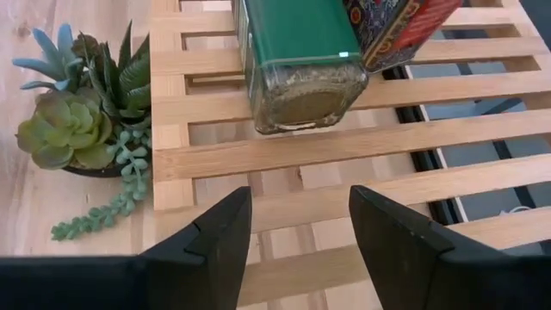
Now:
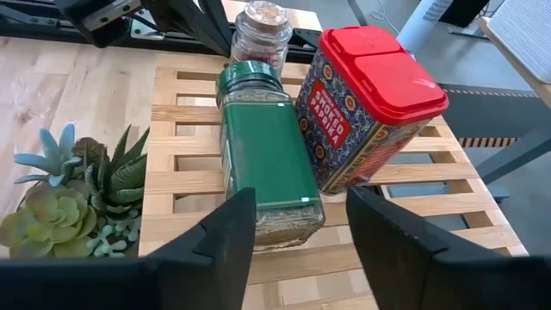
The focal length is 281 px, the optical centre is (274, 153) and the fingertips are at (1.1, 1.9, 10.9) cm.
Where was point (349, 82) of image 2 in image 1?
out of view
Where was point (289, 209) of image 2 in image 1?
[324, 67]
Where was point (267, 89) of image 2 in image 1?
out of view
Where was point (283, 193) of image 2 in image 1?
[316, 47]
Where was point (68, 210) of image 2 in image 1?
[81, 116]
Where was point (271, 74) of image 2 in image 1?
out of view
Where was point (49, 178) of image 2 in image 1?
[55, 84]
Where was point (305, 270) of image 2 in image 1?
[340, 153]
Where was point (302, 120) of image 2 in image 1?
out of view
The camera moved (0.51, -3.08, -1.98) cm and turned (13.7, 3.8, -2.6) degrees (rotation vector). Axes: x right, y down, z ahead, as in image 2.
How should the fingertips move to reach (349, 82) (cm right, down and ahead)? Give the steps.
Same point in image 1: out of view, so can't triangulate
Depth by eye ≈ 13.9 cm
Right of the camera = (x - centre x) * depth / focal length = (349 - 274) * 13.9 / 281 = 3.7 cm
Down from the camera = (y - centre y) * depth / focal length = (82 - 153) * 13.9 / 281 = -3.5 cm
From the fingertips = (right, down, depth) - fingertips = (3.7, -3.5, 13.9) - (1.1, 1.9, 10.9) = (2.6, -5.4, 3.0) cm
Between the fingers? no
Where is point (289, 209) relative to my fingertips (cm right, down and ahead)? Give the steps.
Same point in image 1: (324, 67)
Lens distortion: small
With the camera's turn undone = (324, 67) rotated by (-13.7, -3.8, 2.6) degrees = (305, 139)
Shift in y = 139 - 209 = -70 px
Pixels from centre = 139 - 153 = -14 px
Depth = (focal length * move down - pixels from centre * move ahead) / shift = (281 * (-3.08) - (-14) * (-1.98)) / (-70) = (-865.48 - 27.72) / (-70) = -893.2 / (-70) = 12.8 cm
Right of the camera = (x - centre x) * depth / focal length = (289 - 274) * 12.8 / 281 = 0.7 cm
Down from the camera = (y - centre y) * depth / focal length = (209 - 153) * 12.8 / 281 = 2.6 cm
From the fingertips = (right, down, depth) - fingertips = (0.7, 2.6, 12.8) - (1.1, 1.9, 10.9) = (-0.4, 0.7, 1.9) cm
Between the fingers? no
